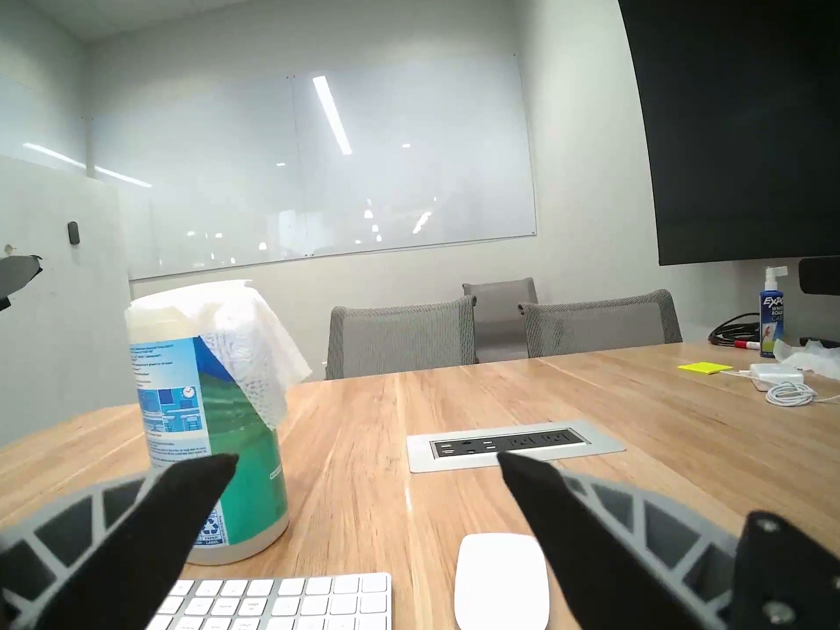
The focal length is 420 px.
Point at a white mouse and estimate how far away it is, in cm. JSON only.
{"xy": [501, 590], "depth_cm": 24.6}
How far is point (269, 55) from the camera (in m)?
2.627
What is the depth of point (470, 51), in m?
2.533
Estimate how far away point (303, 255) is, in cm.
277.3
